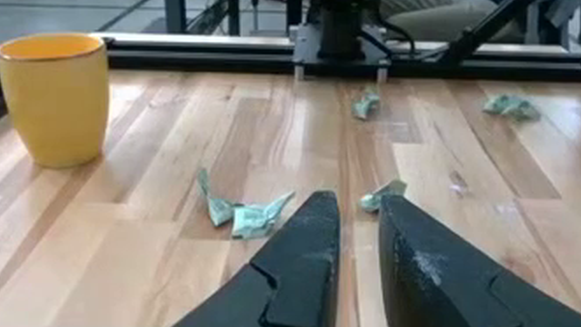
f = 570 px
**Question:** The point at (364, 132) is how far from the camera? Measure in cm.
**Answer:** approximately 58.2 centimeters

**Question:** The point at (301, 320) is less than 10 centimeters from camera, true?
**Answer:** yes

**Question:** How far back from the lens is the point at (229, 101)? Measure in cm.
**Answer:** approximately 65.8 centimeters

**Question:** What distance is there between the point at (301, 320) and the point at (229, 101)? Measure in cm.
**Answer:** approximately 60.5 centimeters

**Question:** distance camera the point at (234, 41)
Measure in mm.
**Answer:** approximately 810 millimeters

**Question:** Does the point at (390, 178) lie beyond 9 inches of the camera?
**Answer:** yes

